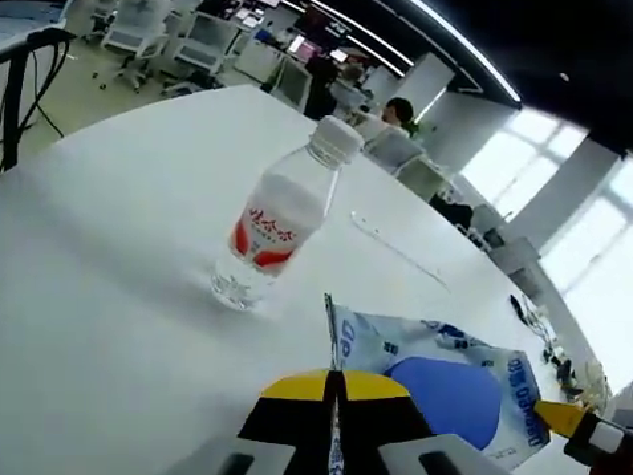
**Question:** How far does the camera sit from the blue-and-white wipes pack at (x=447, y=382)? [centimeters] Roughly is fine. Reply in plain English.
**Answer:** The camera is 15 cm from the blue-and-white wipes pack at (x=447, y=382).

**Question:** How far does the camera sit from point (x=187, y=441)? [centimeters] Roughly is fine. Reply in plain English.
**Answer:** The camera is 14 cm from point (x=187, y=441).

**Question:** How far does the camera sit from point (x=413, y=353)? [centimeters] Roughly is fine. Reply in plain English.
**Answer:** The camera is 16 cm from point (x=413, y=353).

**Question:** How far does the camera sit from point (x=260, y=203)? [centimeters] Roughly is fine. Reply in plain English.
**Answer:** The camera is 18 cm from point (x=260, y=203).

**Question:** How far does the camera sit from point (x=270, y=220)? [centimeters] Roughly is fine. Reply in plain English.
**Answer:** The camera is 19 cm from point (x=270, y=220).

**Question:** How far does the camera sit from point (x=133, y=268)? [centimeters] Roughly is fine. Reply in plain English.
**Answer:** The camera is 21 cm from point (x=133, y=268).

